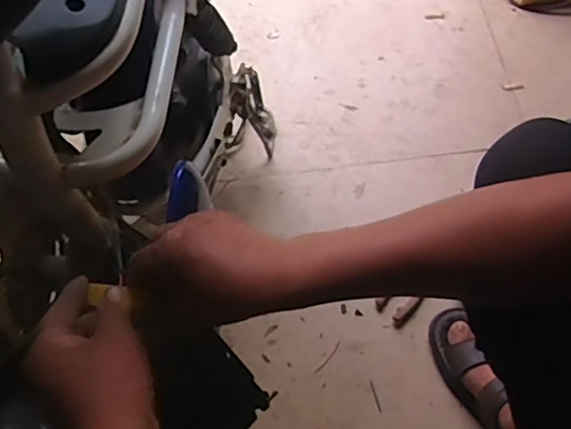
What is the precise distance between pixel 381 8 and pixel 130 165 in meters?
0.86

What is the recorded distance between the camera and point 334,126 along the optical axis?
42.03 inches

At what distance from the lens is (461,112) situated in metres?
1.08

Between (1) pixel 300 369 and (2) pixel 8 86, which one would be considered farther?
(1) pixel 300 369

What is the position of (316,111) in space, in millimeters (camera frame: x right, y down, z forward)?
(60, -196, 1088)

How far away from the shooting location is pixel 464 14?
1.19 meters

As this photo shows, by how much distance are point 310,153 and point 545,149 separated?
601 millimetres

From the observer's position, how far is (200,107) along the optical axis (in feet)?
2.64

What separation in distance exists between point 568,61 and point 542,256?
0.95m

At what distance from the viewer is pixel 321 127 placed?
1072 mm

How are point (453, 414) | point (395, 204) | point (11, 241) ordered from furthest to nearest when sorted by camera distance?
point (395, 204)
point (453, 414)
point (11, 241)

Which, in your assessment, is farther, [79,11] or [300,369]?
[300,369]

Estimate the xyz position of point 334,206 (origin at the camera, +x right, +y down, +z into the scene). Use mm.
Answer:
(87, -13, 988)

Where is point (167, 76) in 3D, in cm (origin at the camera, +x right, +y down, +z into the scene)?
(-11.1, -13.1, 55.1)

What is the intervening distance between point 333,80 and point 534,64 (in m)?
0.42

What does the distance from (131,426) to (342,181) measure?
700 millimetres

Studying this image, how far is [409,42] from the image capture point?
115.5cm

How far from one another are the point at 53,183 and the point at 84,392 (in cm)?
21.0

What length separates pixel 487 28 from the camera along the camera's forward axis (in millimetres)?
1173

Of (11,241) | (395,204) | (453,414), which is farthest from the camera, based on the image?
(395,204)

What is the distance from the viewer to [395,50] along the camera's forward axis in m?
1.15

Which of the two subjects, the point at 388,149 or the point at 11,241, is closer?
the point at 11,241

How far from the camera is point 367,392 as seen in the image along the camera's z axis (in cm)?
84.2
